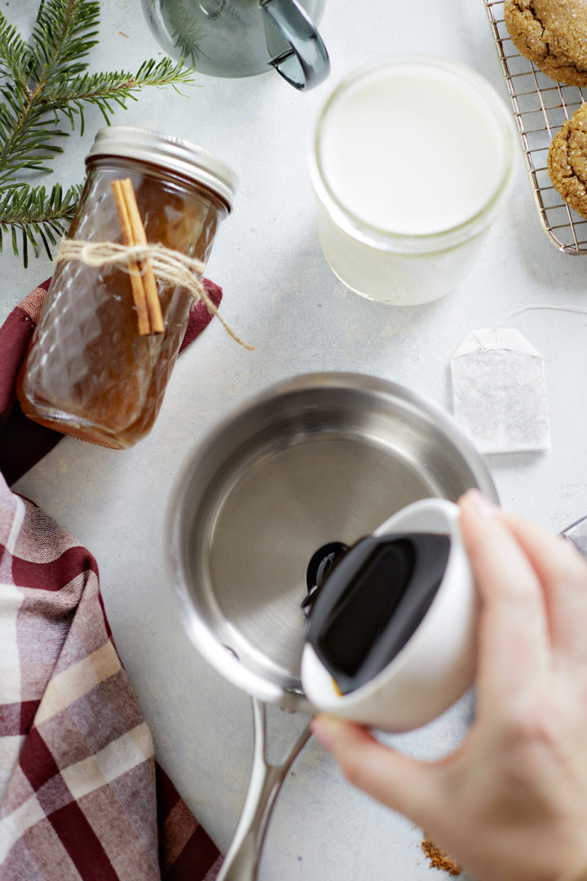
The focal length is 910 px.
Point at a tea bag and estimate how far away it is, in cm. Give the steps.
Position in the image: (500, 391)
Edge pixels: (482, 330), (518, 451)
Span in the image = √((518 − 482)² + (451 − 330)²) = 126 px
Actual span ≈ 6.2 cm
Distance from the camera = focal length × actual span / span in the image = 910 × 6.2 / 126 = 44.8 cm
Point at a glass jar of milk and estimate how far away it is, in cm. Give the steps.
Position in the image: (410, 175)
Edge pixels: (384, 300), (433, 57)
Span in the image = √((433 − 384)² + (300 − 57)²) = 248 px
Actual span ≈ 10.3 cm
Distance from the camera = focal length × actual span / span in the image = 910 × 10.3 / 248 = 37.8 cm
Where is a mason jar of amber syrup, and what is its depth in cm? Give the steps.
Position in the image: (99, 300)
Edge pixels: (73, 436), (174, 139)
Span in the image = √((174 − 73)² + (436 − 139)²) = 314 px
Actual span ≈ 13.5 cm
Distance from the camera = focal length × actual span / span in the image = 910 × 13.5 / 314 = 39.1 cm
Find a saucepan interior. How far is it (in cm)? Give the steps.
Position in the image: (298, 510)
Edge pixels: (190, 635), (404, 388)
Span in the image = √((404 − 190)² + (635 − 388)²) = 327 px
Actual span ≈ 14.8 cm
Distance from the camera = focal length × actual span / span in the image = 910 × 14.8 / 327 = 41.2 cm
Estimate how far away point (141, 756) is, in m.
0.428
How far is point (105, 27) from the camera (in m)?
0.460
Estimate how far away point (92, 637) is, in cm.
42.5
